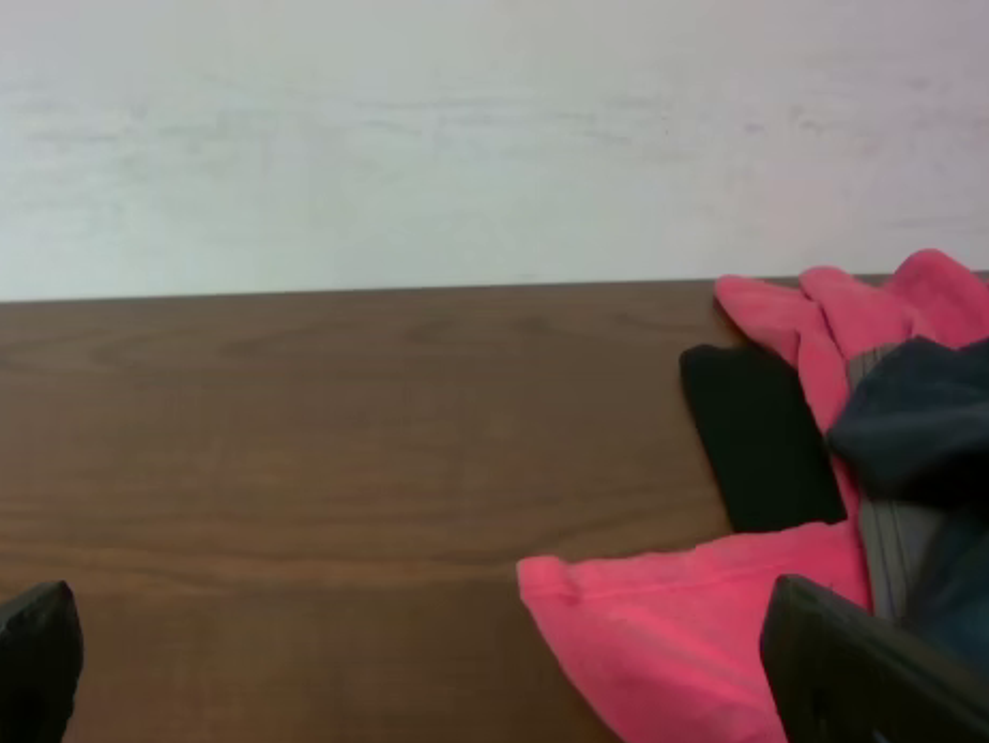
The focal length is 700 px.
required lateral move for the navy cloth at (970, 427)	right
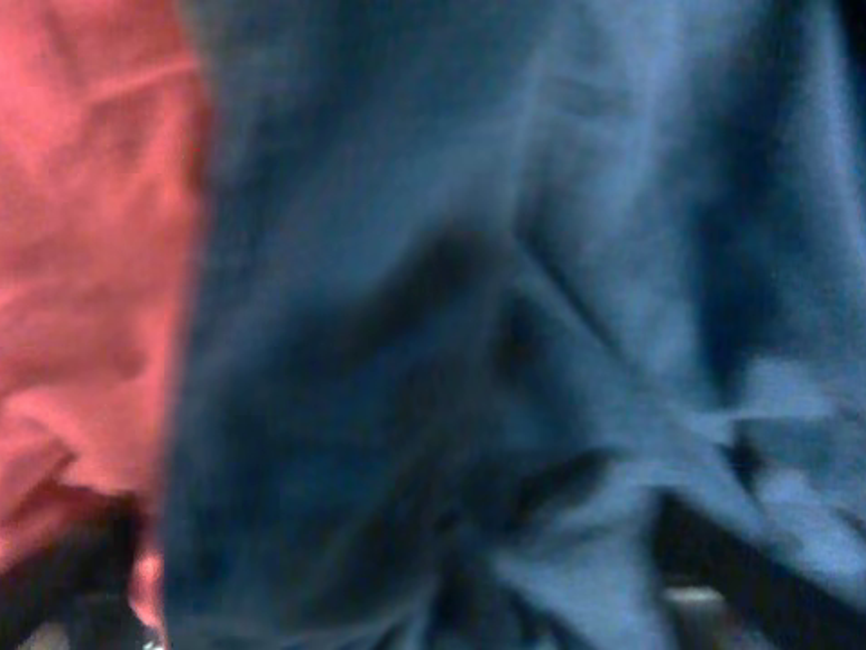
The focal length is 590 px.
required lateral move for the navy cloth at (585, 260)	right
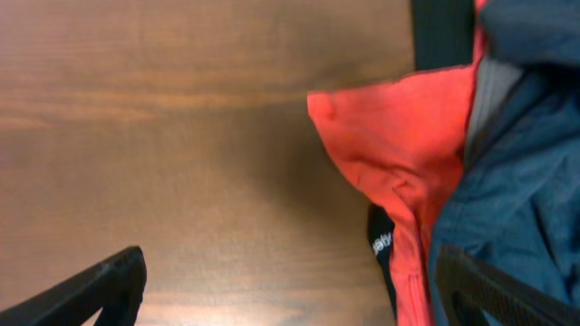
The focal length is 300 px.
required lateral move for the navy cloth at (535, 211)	right
